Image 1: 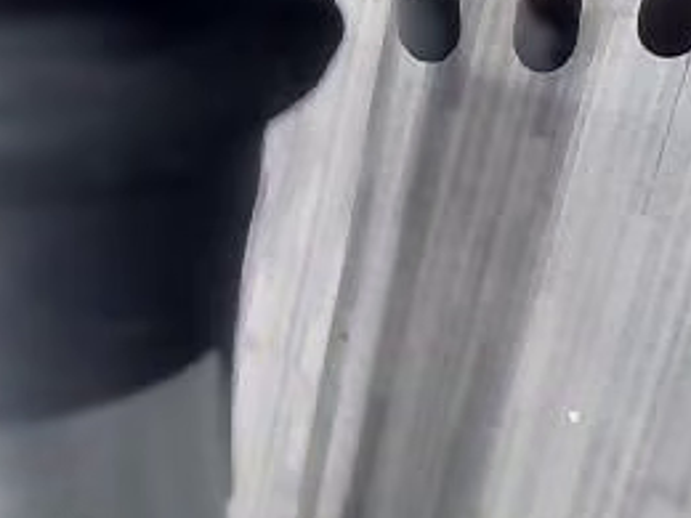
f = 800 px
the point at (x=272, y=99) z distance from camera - 6.4 cm
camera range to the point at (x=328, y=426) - 90.5 cm
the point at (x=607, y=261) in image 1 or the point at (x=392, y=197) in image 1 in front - the point at (x=607, y=261) in image 1
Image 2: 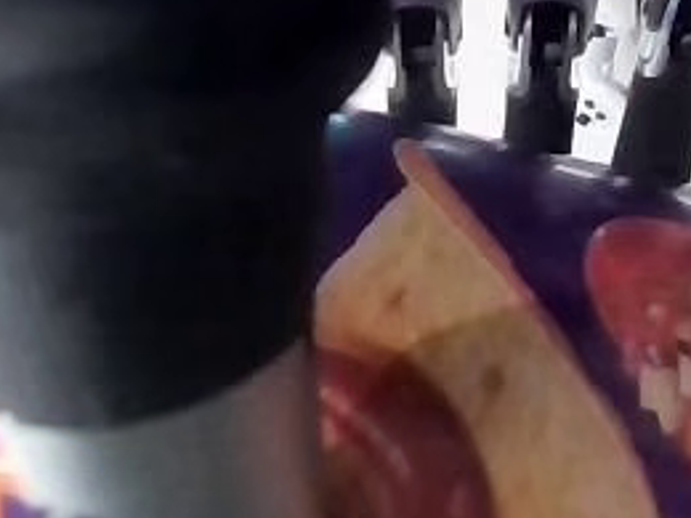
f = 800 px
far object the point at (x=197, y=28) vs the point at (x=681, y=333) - the point at (x=681, y=333)
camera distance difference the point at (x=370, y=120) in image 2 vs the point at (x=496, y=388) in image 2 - 2.1 cm
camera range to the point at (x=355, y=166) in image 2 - 10.7 cm
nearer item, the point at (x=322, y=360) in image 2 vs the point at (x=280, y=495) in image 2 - the point at (x=280, y=495) in image 2
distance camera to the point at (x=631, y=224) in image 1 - 66.3 cm
